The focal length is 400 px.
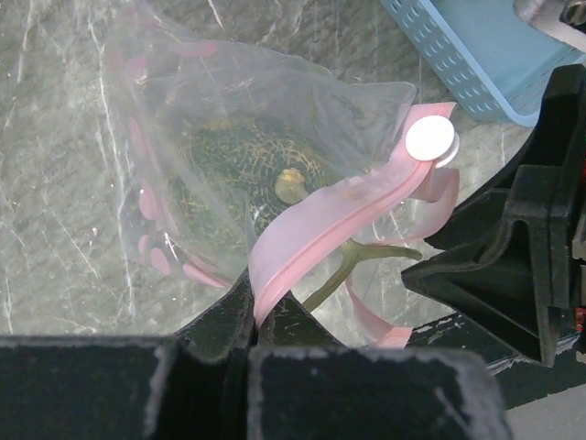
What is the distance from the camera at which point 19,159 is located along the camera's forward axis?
0.37 meters

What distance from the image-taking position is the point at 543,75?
0.33m

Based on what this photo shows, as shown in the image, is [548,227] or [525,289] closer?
[548,227]

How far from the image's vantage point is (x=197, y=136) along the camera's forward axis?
0.37 meters

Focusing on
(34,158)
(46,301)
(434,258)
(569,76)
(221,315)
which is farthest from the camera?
(46,301)

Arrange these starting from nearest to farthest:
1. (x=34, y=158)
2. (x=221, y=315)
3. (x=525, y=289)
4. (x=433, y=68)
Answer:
(x=221, y=315), (x=525, y=289), (x=433, y=68), (x=34, y=158)

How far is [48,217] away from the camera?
38.2 centimetres

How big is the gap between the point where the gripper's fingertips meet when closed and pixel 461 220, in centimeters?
11.7

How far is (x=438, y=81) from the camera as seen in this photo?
35.5cm

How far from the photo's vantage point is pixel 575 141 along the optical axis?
128mm

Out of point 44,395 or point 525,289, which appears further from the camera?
point 525,289

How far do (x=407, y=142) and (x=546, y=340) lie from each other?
0.11 m

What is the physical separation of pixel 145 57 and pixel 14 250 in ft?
0.77

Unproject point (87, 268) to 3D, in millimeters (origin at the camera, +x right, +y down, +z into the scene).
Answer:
(-207, 48, 390)

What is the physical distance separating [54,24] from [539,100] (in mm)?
409

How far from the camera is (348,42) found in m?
0.35

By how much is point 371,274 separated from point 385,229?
0.151 feet

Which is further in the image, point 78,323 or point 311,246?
point 78,323

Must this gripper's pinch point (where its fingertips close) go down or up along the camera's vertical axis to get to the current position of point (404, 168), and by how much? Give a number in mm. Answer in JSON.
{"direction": "up", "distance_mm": 35}

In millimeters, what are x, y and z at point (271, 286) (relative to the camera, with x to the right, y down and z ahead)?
(-6, 17, 104)

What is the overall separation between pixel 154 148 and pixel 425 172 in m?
0.30

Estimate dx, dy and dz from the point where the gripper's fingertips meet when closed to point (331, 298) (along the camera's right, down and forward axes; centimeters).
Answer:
(4.8, 5.9, 24.2)

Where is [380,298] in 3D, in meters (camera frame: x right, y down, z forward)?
(0.086, 0.077, 0.390)

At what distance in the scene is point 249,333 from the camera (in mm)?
83

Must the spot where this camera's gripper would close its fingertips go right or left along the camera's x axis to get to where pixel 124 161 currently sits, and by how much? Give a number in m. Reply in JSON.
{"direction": "left", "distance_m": 0.150}

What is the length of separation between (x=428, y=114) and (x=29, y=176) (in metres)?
0.39

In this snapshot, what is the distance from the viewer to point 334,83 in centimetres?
35.5
